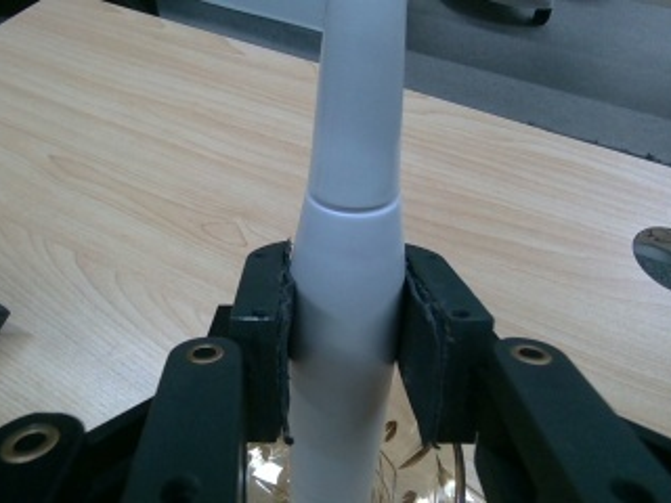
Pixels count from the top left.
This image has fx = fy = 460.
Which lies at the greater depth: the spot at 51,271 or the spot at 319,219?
spot at 51,271

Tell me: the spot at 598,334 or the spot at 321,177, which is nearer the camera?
spot at 321,177

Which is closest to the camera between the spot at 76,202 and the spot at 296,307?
spot at 296,307

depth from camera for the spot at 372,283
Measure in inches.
3.4

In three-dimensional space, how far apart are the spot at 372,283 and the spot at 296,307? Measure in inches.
0.6

